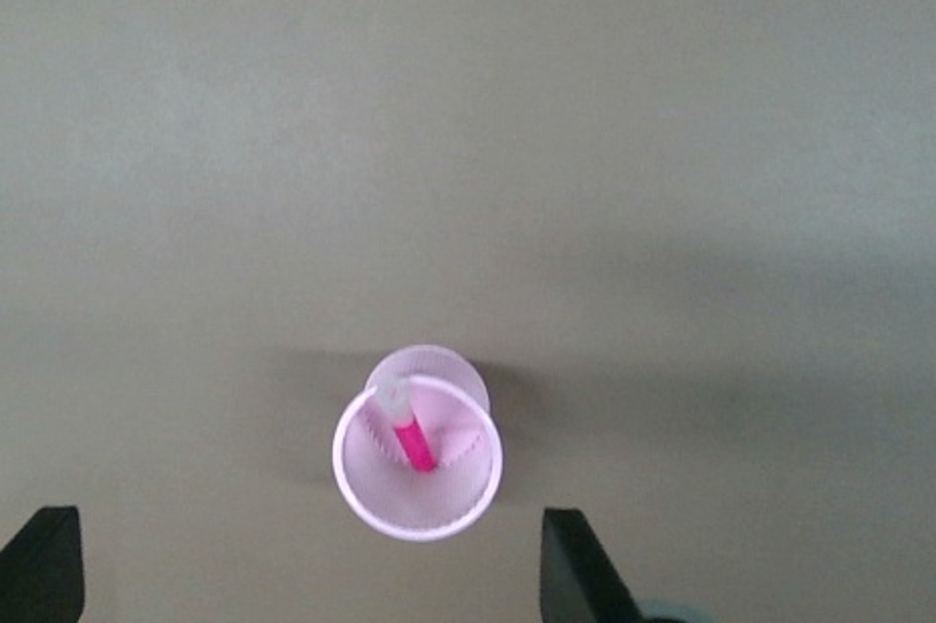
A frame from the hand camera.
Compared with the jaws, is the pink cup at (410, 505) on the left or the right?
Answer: Right
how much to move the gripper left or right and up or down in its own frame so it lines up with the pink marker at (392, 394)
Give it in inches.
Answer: Right: 1.0 inches, down: 1.0 inches
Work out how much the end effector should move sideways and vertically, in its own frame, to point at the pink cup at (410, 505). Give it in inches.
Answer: Right: 1.5 inches, down: 4.1 inches
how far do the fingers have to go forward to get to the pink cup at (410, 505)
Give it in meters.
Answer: ~0.277 meters
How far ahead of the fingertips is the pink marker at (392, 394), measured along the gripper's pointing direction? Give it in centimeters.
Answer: ~23.4 centimeters
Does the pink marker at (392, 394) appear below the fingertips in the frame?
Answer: No
